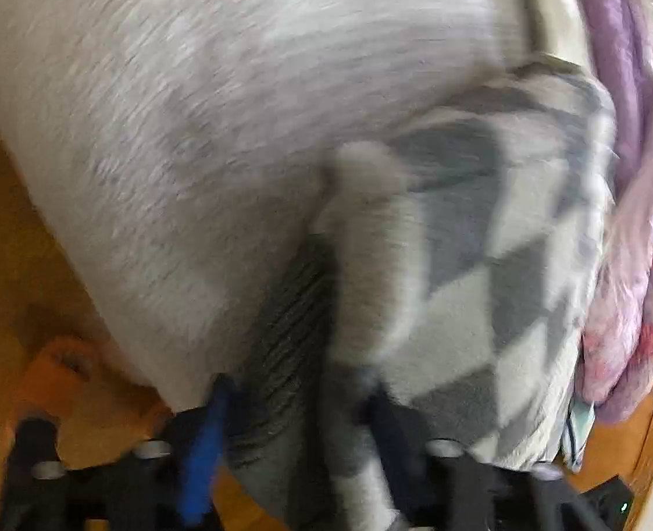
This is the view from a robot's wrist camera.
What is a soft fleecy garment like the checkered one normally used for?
Wearing to keep warm
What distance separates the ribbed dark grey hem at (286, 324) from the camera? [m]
0.107
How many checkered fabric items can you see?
There is one checkered fabric item.
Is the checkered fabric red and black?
No, it's grey and off-white
